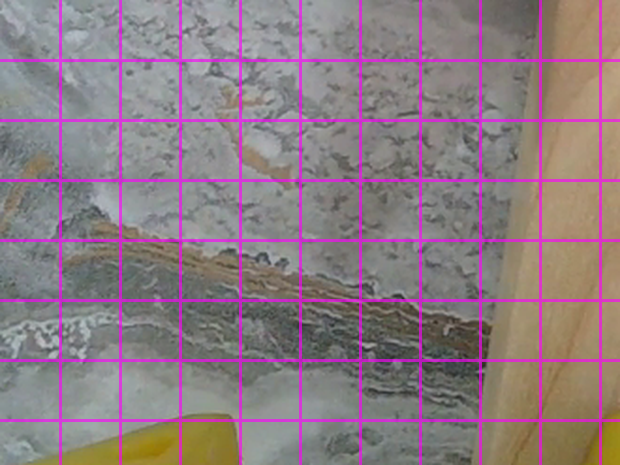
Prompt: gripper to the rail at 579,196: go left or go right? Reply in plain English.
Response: My answer: right.

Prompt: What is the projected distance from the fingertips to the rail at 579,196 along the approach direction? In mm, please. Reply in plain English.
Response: Around 13 millimeters to go.

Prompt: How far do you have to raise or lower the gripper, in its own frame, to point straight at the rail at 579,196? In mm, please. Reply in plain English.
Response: Move 30 millimeters up.

